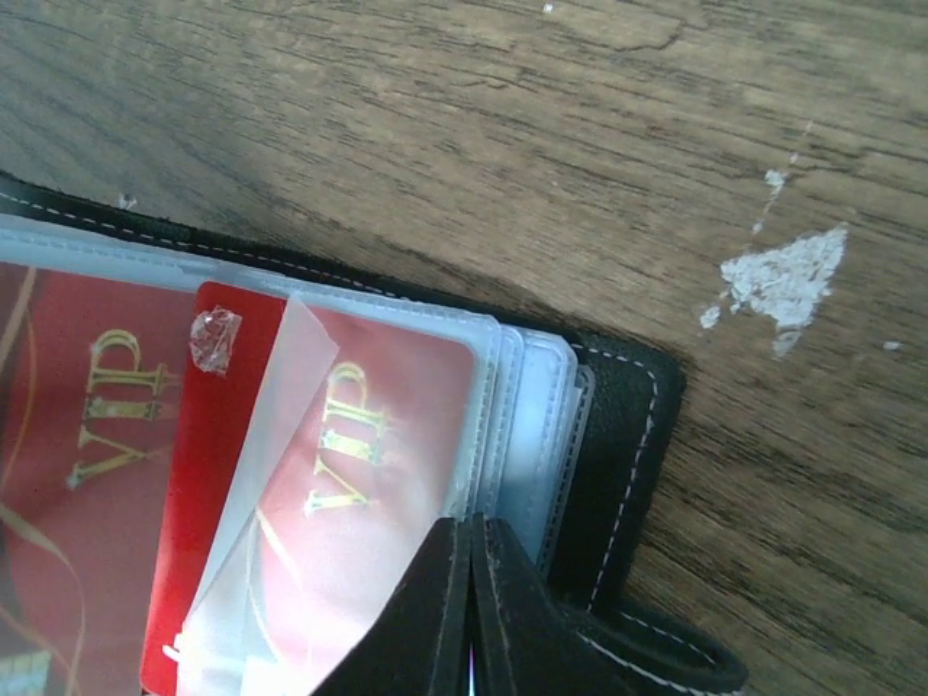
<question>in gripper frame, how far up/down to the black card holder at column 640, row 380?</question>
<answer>up: 29 mm</answer>
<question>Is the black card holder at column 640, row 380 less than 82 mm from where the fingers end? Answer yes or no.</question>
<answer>yes</answer>
